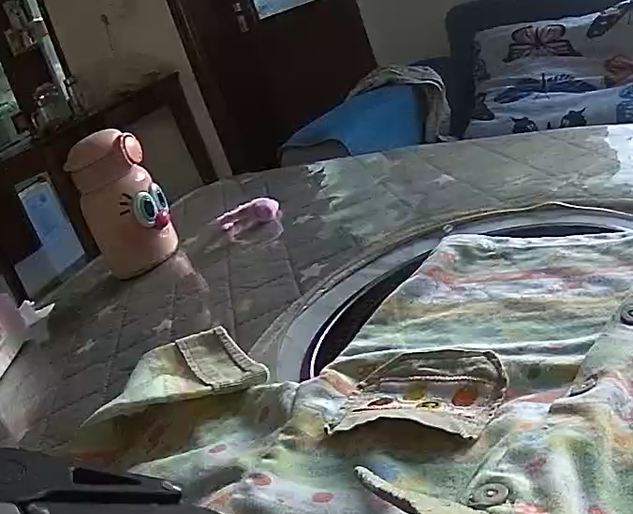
the pink doll-faced bottle near (x=125, y=216) observed depth (centimeters) = 69.6
the pink scrap near (x=248, y=216) distance from lens (centimeters) = 71.6
larger camera distance the spot at pixel (x=552, y=397) or the spot at pixel (x=234, y=149) = spot at pixel (x=234, y=149)
the spot at pixel (x=587, y=110) vs the spot at pixel (x=458, y=173) nearer = spot at pixel (x=458, y=173)
measured depth of the spot at pixel (x=281, y=213) (centimeters) = 71.8
farther from lens, the spot at pixel (x=0, y=114) or the spot at pixel (x=419, y=482) = spot at pixel (x=0, y=114)
